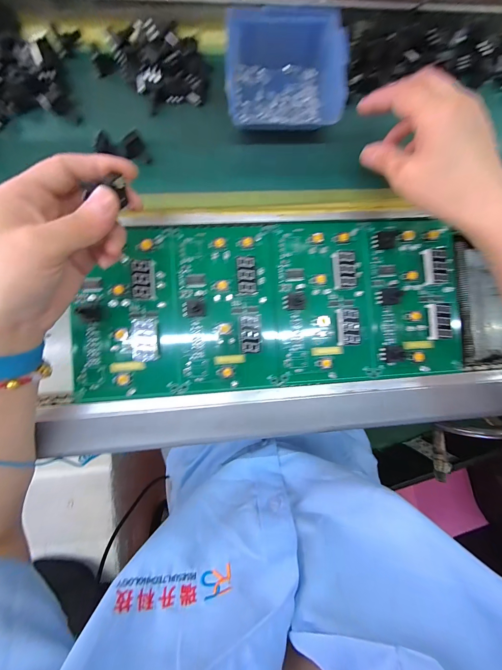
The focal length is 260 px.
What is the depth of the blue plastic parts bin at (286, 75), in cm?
25.2
